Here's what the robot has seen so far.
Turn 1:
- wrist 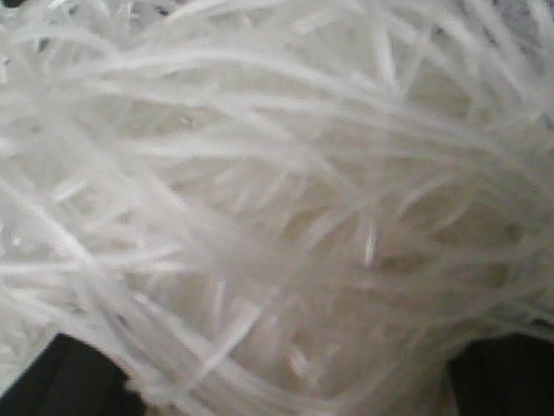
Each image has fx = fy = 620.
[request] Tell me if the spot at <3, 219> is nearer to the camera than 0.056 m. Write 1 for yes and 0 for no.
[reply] 0
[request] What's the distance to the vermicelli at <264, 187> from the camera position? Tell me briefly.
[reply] Approximately 0.099 m.
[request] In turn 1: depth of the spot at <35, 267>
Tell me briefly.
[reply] Somewhere near 0.094 m.
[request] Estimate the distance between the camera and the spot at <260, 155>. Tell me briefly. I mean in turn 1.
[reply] Maybe 0.098 m.
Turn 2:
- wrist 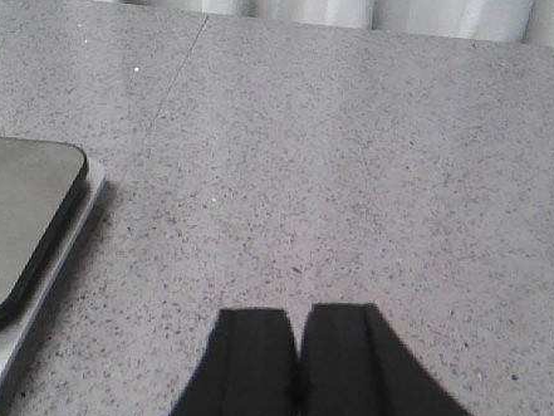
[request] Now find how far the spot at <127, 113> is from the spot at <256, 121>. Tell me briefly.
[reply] Roughly 0.100 m.
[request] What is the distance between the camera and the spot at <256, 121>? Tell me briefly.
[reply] 0.483 m.
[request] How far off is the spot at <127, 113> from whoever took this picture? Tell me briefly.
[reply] Approximately 0.480 m.
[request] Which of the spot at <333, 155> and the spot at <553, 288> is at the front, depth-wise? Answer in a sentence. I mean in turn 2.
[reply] I'd say the spot at <553, 288>.
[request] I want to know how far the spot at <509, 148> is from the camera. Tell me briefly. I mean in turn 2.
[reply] Maybe 0.474 m.
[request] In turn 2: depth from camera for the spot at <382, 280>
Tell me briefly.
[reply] Approximately 0.359 m.
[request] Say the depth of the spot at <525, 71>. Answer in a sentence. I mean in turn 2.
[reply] It's about 0.578 m away.
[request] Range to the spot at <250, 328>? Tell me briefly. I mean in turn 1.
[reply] Around 0.092 m.
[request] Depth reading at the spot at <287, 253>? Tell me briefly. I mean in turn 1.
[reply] Looks like 0.094 m.
